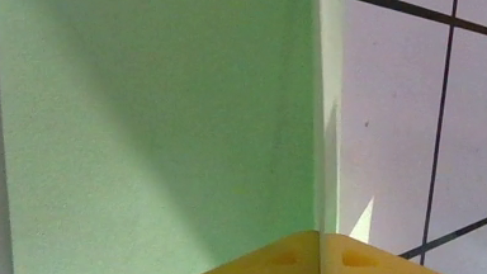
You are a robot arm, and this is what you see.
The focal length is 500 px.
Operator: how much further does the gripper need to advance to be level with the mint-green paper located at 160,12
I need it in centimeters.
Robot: 3.7 cm.
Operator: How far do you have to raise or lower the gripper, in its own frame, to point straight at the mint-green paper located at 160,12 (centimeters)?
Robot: Up: 3.5 cm.
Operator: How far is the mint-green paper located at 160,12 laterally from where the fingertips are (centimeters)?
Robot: Left: 3.4 cm.
